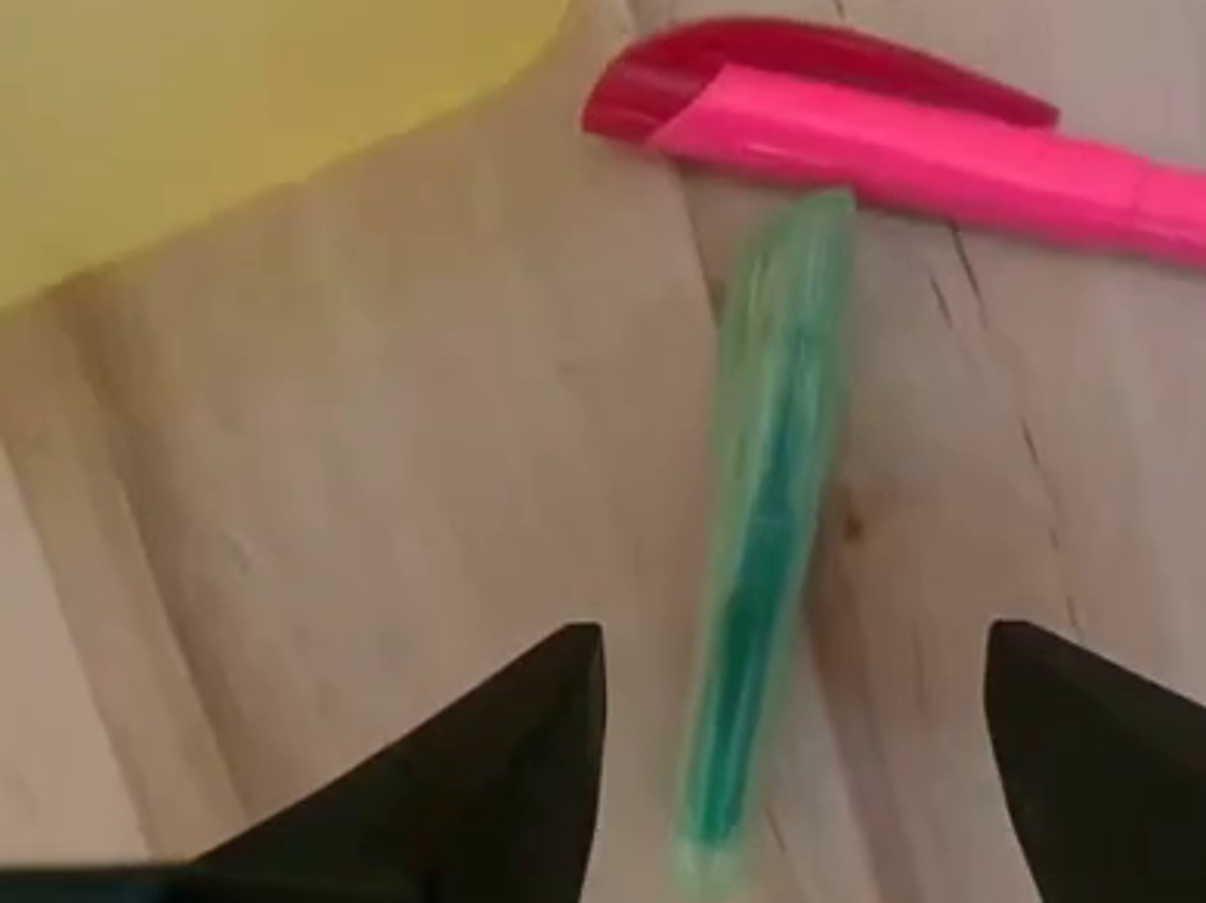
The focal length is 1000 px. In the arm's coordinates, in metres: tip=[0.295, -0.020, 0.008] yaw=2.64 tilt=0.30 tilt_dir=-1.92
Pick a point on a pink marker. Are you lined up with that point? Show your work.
Pink marker: at (1139, 199)
Where the gripper would land: (800, 644)
Gap right in the image ≈ 0.039 m
Gap up in the image ≈ 0.053 m
Image right, in the arm's axes = (cos(yaw), sin(yaw)) = (cos(2.64), sin(2.64)) = (-0.877, 0.481)
Image up, in the arm's axes = (-sin(yaw), cos(yaw)) = (-0.481, -0.877)
Move = gap right × image right + gap up × image up = 0.039 × (-0.877, 0.481) + 0.053 × (-0.481, -0.877) = (-0.060, -0.028) m
Goal = tip + move = (0.295, -0.020) + (-0.060, -0.028) = (0.235, -0.048) m
Distance to move = √((-0.060)² + (-0.028)²) = 0.066 m
Lined up (within 0.02 m)? 0.066 ≥ 0.02, so no
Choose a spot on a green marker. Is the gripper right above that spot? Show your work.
Green marker: at (762, 524)
Where the gripper would land: (800, 644)
Gap right in the image ≈ -0.005 m
Gap up in the image ≈ 0.015 m
Image right, in the arm's axes = (cos(yaw), sin(yaw)) = (cos(2.64), sin(2.64)) = (-0.877, 0.481)
Image up, in the arm's axes = (-sin(yaw), cos(yaw)) = (-0.481, -0.877)
Move = gap right × image right + gap up × image up = -0.005 × (-0.877, 0.481) + 0.015 × (-0.481, -0.877) = (-0.003, -0.016) m
Goal = tip + move = (0.295, -0.020) + (-0.003, -0.016) = (0.292, -0.036) m
Distance to move = √((-0.003)² + (-0.016)²) = 0.016 m
Lined up (within 0.02 m)? 0.016 < 0.02, so yes
